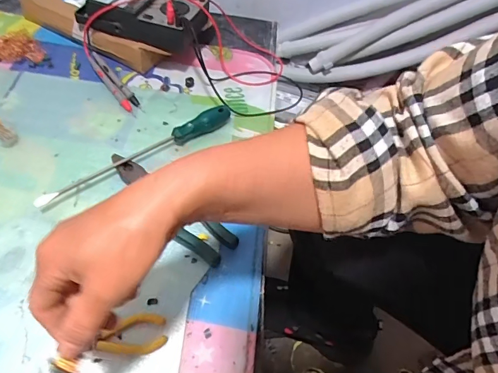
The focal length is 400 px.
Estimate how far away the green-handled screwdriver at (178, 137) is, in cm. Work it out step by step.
Opposite edges: (35, 207), (230, 111)
Real size across the view ~ 29.3 cm
Size in pixels = sqrt((230 - 35)**2 + (207 - 111)**2) = 217 px
Depth = focal length * real size / size in pixels = 400 * 29.3 / 217 = 54.0 cm
